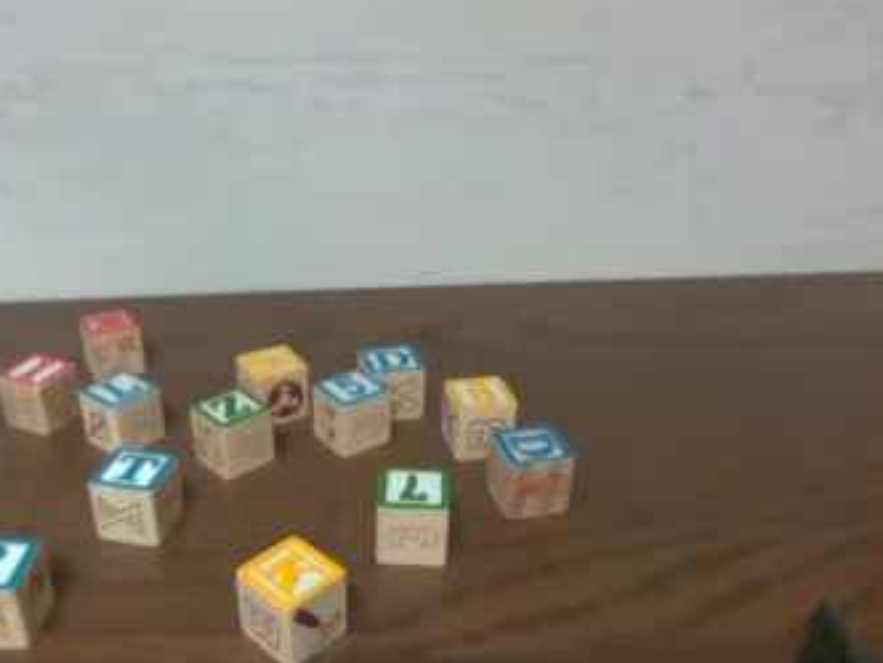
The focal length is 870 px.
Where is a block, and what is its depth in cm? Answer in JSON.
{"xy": [293, 576], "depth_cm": 31.3}
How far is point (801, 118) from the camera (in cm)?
58.4
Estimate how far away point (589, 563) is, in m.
0.362
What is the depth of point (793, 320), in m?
0.557
